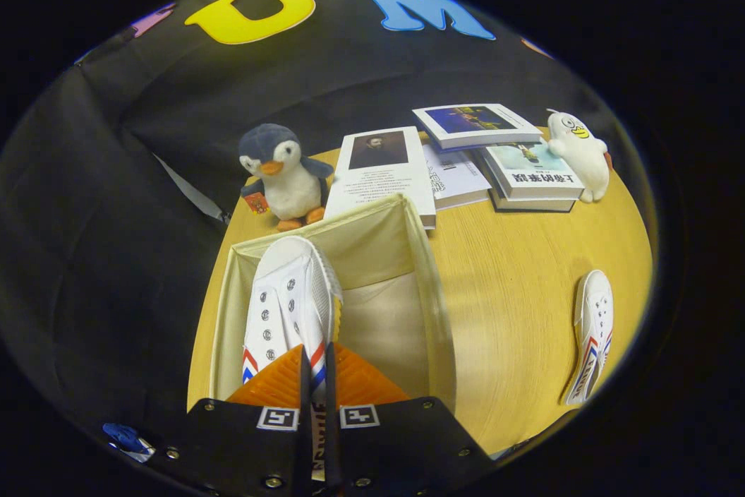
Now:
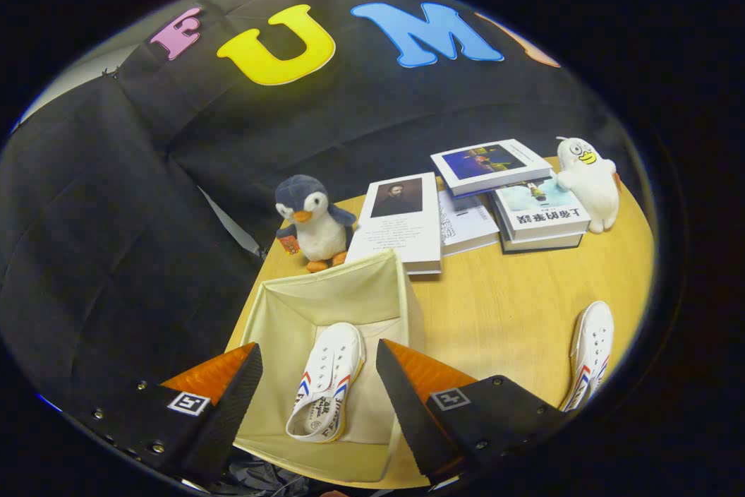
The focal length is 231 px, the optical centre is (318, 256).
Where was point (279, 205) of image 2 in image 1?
[243, 157]
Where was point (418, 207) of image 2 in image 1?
[403, 159]
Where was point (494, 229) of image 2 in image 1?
[485, 185]
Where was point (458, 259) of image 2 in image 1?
[449, 215]
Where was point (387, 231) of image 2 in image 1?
[370, 182]
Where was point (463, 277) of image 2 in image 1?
[456, 233]
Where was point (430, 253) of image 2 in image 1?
[424, 207]
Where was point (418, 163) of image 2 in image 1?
[394, 119]
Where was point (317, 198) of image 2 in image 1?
[288, 146]
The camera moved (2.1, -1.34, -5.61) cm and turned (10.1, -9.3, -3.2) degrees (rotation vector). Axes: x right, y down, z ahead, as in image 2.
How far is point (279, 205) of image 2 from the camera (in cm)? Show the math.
Match in image 1: (243, 157)
Lens distortion: too large to triangulate
Estimated depth ≈ 42.1 cm
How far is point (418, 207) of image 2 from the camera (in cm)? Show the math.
Match in image 1: (403, 159)
Lens distortion: too large to triangulate
Estimated depth ≈ 40.6 cm
